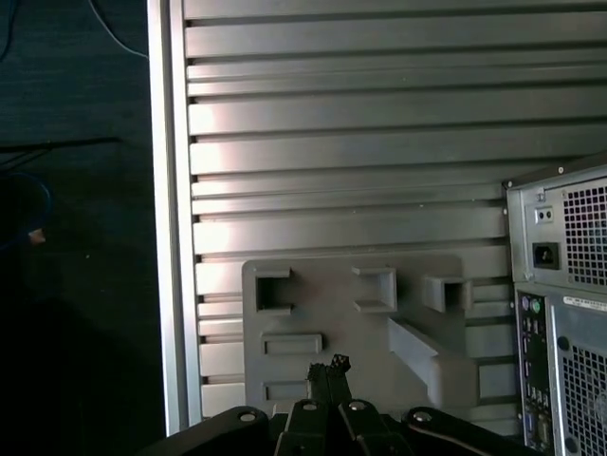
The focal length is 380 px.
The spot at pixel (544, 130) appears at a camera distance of 15.0in.
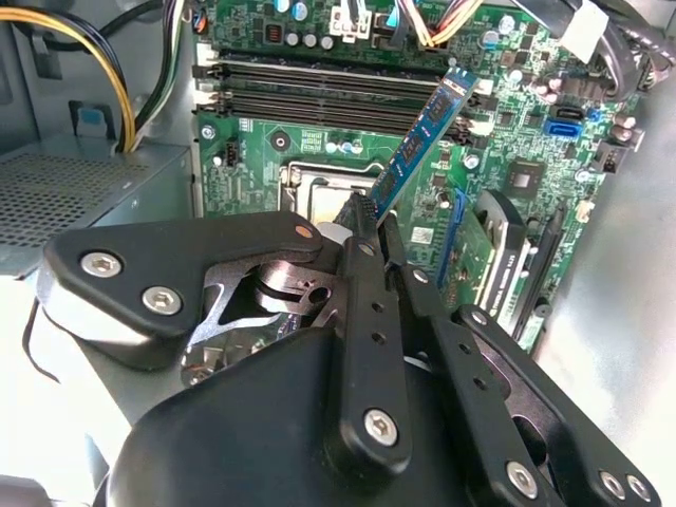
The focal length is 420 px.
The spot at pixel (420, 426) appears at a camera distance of 3.0in.
